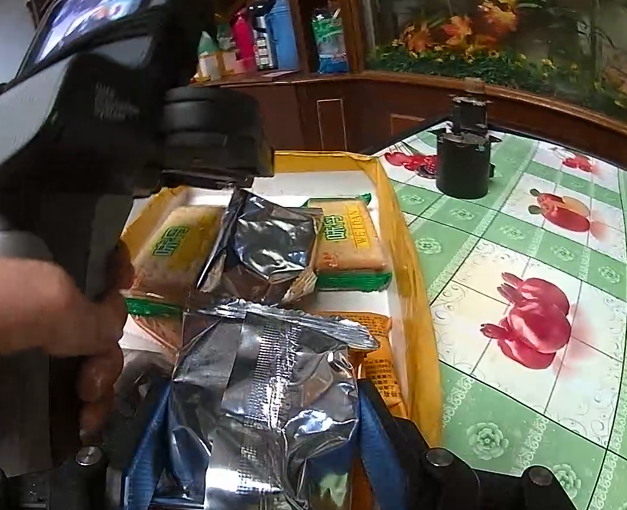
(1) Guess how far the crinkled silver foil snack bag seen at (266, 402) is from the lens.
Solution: approx. 0.094 m
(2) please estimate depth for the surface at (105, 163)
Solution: approx. 0.070 m
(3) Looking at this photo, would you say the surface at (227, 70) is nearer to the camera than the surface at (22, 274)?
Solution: no
